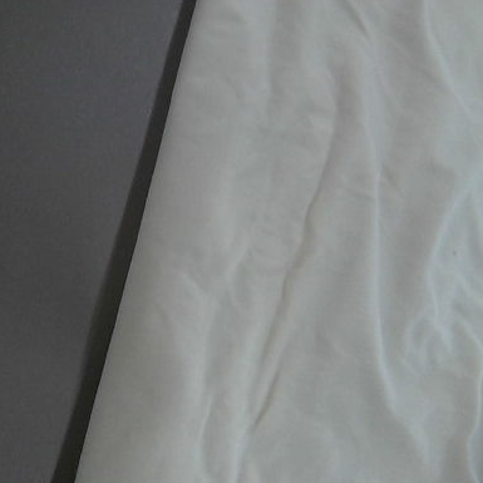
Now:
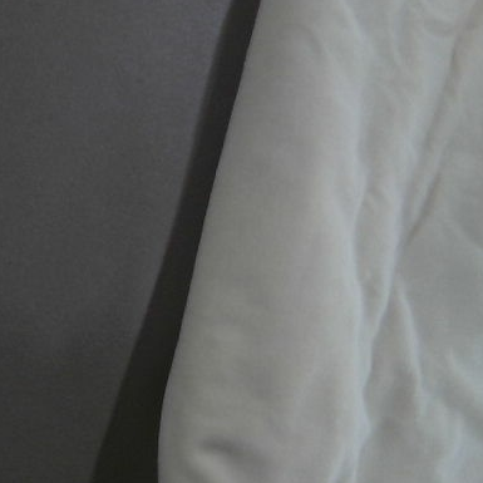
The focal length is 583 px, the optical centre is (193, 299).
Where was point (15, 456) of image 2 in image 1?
out of view
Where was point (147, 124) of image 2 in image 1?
[44, 361]
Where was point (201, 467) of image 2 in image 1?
out of view
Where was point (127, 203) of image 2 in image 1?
[29, 424]
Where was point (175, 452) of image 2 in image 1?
out of view
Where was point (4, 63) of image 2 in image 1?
out of view
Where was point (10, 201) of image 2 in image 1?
out of view
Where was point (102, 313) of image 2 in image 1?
out of view
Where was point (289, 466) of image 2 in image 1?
out of view
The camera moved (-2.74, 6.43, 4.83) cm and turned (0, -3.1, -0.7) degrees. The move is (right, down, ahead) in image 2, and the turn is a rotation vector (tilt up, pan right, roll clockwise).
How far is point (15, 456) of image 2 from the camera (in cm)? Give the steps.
Match in image 1: out of view, so can't triangulate
Depth by eye ≈ 13.6 cm
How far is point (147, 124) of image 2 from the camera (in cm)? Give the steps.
Match in image 1: (44, 361)
Lens distortion: small
With the camera's turn undone = (44, 361) rotated by (0, 3.1, 0.7) degrees = (76, 359)
Parallax in y = 359 − 124 = 235 px
Pixels from centre = 359 − 299 = 60 px
Depth = (focal length × move down − pixels from centre × move ahead) / parallax = (583 × 6.43 − 60 × 4.83) / 235 = (3748.69 − 289.8) / 235 = 3458.89 / 235 = 14.7 cm
